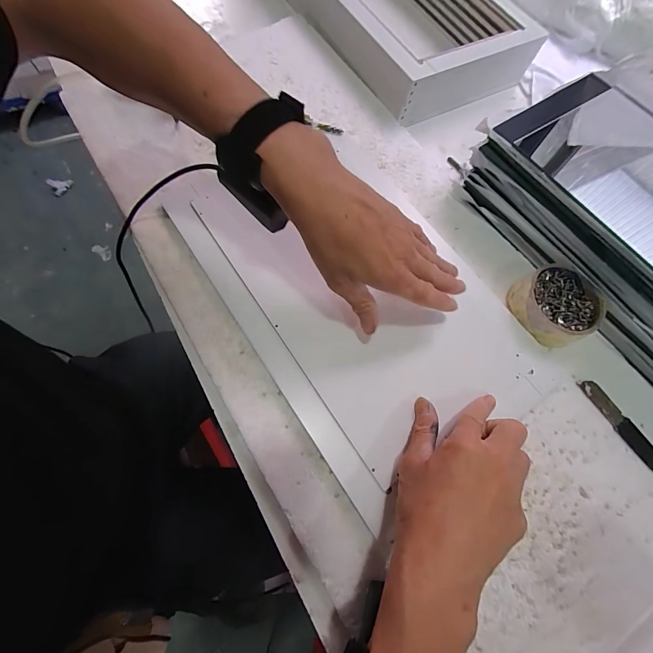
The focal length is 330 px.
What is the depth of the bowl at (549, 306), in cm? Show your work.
Edge pixels: (527, 276), (583, 337)
Real span ≈ 9.2 cm
Span in the image = √((583 - 527)² + (337 - 276)²) = 83 px
Distance = focal length · real span / span in the image = 330 · 9.2 / 83 = 36.6 cm
